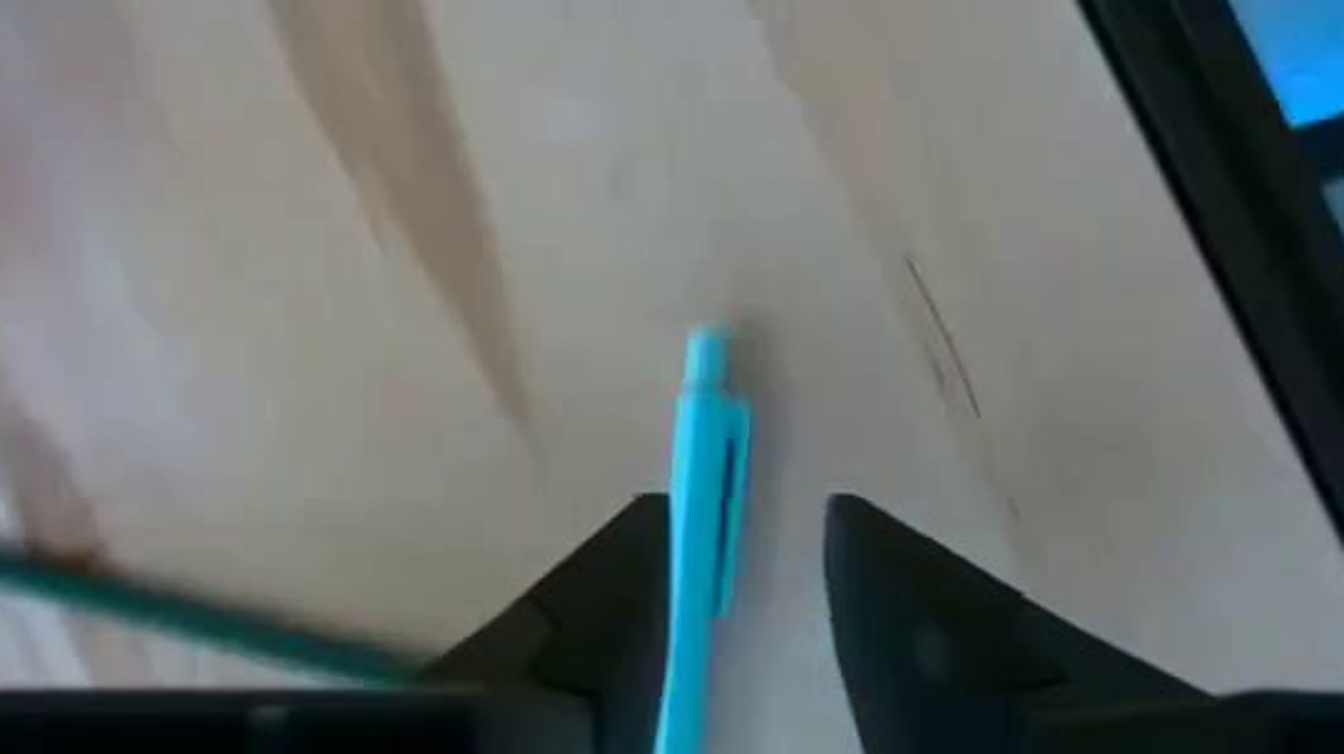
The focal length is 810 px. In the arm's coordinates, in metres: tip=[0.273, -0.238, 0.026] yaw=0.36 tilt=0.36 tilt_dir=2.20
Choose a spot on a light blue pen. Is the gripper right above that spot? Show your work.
Light blue pen: pixel (713, 414)
Spot straight below the gripper: (765, 500)
Offset right in the picture ≈ -0.009 m
Offset up in the picture ≈ 0.016 m
Picture right, in the arm's axes = (cos(yaw), sin(yaw)) = (cos(0.36), sin(0.36)) = (0.936, 0.352)
Picture up, in the arm's axes = (-sin(yaw), cos(yaw)) = (-0.352, 0.936)
Move = offset right × picture right + offset up × picture up = -0.009 × (0.936, 0.352) + 0.016 × (-0.352, 0.936) = (-0.014, 0.012) m
Goal = tip + move = (0.273, -0.238) + (-0.014, 0.012) = (0.259, -0.226) m
Distance to move = √((-0.014)² + 0.012²) = 0.018 m
Lined up (within 0.02 m)? 0.018 < 0.02, so yes
